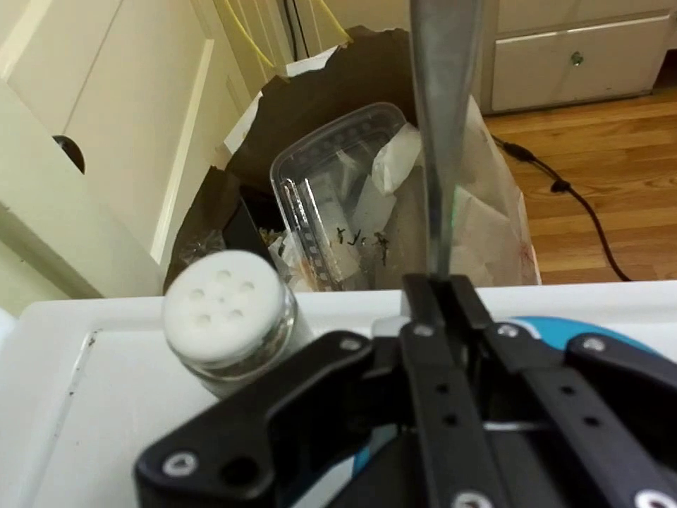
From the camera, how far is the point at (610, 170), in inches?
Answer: The distance between the lens and the point at (610, 170) is 57.2 inches.
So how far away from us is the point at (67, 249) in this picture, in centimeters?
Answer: Along the camera's viewing axis, the point at (67, 249) is 45.2 centimeters out.
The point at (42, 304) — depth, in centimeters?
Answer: Seen from the camera, the point at (42, 304) lies at a depth of 29.5 centimeters.
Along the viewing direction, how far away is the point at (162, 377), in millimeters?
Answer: The range from the camera to the point at (162, 377) is 254 millimeters.
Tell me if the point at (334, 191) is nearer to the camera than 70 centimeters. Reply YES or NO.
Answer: YES
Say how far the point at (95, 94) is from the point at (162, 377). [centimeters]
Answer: The real-world distance between the point at (95, 94) and the point at (162, 377) is approximately 61.7 centimeters.
